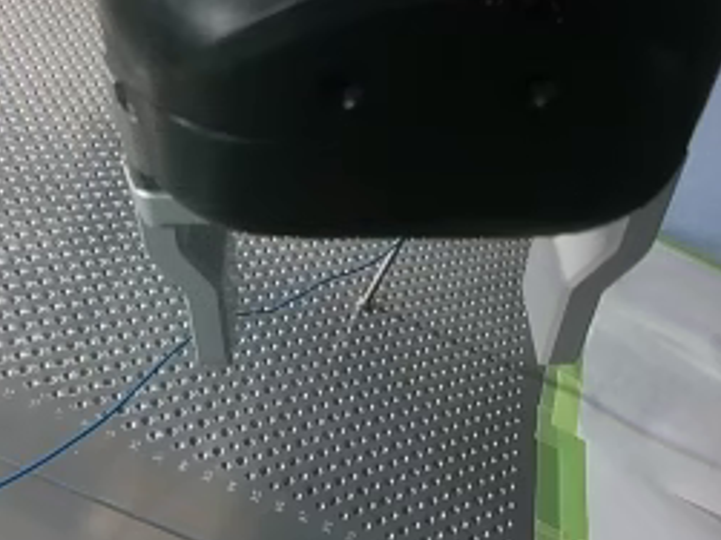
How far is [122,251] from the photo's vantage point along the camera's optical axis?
78.2 centimetres

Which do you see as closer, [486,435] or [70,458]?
[70,458]

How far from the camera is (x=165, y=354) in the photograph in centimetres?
71.5

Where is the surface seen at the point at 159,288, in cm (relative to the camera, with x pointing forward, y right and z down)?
(76.7, -17.8, 1.6)

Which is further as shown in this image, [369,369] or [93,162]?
[93,162]

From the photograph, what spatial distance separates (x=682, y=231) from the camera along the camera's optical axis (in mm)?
1309

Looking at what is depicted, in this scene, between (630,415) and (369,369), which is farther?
(630,415)

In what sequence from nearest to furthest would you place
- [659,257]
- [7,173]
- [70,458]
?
1. [70,458]
2. [7,173]
3. [659,257]

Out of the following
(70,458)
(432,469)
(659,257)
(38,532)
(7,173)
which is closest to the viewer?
(38,532)

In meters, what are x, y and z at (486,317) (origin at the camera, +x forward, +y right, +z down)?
(0.923, 0.133, 0.050)

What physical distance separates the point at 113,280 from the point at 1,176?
0.152m

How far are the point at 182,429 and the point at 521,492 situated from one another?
0.996 ft

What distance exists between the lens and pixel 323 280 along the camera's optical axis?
862 mm

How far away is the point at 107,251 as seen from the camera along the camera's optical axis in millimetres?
775

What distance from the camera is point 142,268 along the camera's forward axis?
2.546ft

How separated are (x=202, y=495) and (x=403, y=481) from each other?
17.6 centimetres

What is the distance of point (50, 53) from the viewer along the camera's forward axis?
3.135 ft

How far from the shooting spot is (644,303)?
3.522ft

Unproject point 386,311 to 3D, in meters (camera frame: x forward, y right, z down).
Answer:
(0.866, 0.026, 0.041)

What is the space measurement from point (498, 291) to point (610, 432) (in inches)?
7.50

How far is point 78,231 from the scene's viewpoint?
0.779m

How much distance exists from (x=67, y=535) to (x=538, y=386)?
487 mm

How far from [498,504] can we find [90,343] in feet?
1.206
